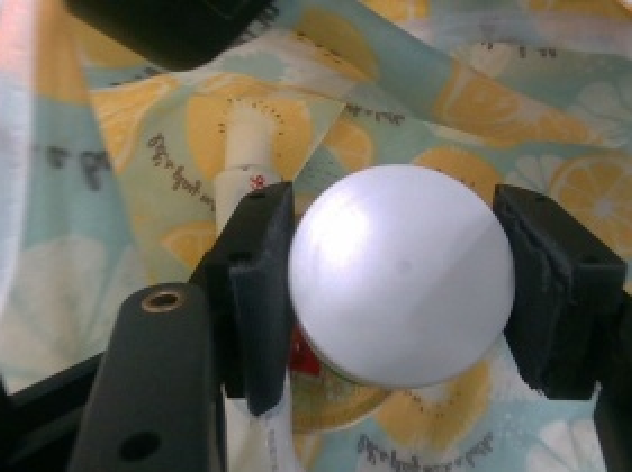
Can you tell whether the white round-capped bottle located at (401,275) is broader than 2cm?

yes

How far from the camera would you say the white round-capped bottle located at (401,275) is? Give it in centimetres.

7.6

